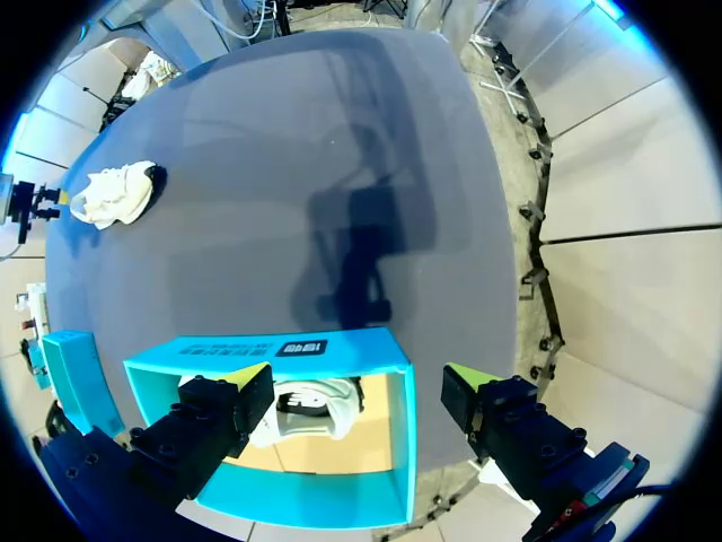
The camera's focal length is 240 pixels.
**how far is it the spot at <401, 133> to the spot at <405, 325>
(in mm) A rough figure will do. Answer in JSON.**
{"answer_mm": 303}

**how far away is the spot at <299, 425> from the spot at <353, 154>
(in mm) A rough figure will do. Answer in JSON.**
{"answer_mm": 388}

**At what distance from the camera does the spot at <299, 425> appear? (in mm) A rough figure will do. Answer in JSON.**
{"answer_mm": 252}

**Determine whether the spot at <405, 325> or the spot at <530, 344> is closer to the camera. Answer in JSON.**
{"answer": "spot at <405, 325>"}

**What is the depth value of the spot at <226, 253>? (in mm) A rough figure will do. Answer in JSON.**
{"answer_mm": 328}

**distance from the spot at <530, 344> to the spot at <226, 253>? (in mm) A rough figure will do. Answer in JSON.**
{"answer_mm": 1612}

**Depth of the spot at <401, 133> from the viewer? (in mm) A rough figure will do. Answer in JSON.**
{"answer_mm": 334}

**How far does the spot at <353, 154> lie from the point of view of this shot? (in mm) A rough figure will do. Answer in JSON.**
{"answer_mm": 332}

